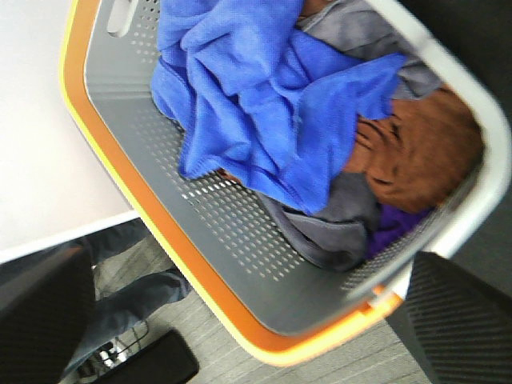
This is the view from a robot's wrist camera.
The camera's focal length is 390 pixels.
The large royal-blue microfibre towel @ (256, 97) sits 31.4 centimeters from the gripper's fingertips.
The grey cloth @ (336, 232) lies ahead of the gripper tips, along the gripper axis, by 24.4 centimeters.
The brown cloth @ (424, 151) lies at roughly 36.5 centimeters from the camera.
Seen from the wrist camera, the grey cloth @ (336, 232) is offset from the fingertips by 8.5 centimeters right.
